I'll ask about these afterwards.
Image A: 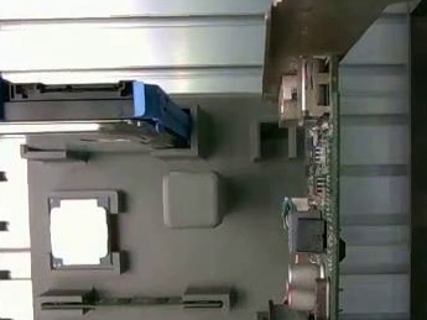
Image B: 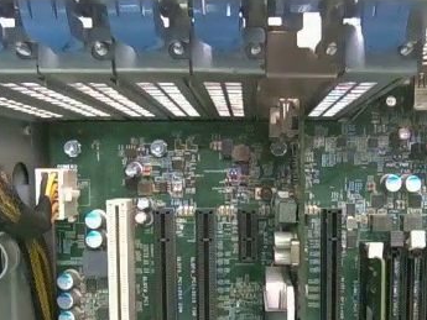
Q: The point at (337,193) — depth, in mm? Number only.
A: 237
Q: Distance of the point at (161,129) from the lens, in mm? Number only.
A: 245
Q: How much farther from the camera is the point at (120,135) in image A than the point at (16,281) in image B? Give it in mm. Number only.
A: 44
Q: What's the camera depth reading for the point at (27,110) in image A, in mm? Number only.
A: 247
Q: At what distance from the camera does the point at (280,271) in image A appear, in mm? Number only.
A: 376
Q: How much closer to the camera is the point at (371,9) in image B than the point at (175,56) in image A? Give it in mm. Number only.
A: 282
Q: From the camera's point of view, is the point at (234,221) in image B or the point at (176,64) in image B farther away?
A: point at (234,221) in image B
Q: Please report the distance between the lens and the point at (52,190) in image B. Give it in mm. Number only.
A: 218
